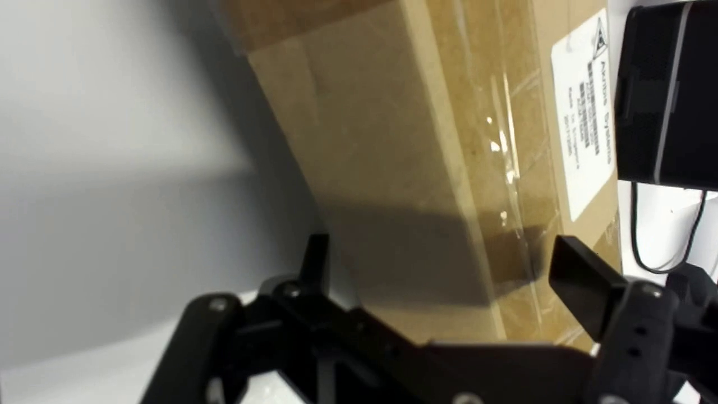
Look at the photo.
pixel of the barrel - not in view
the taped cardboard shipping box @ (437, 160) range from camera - 0.12 m
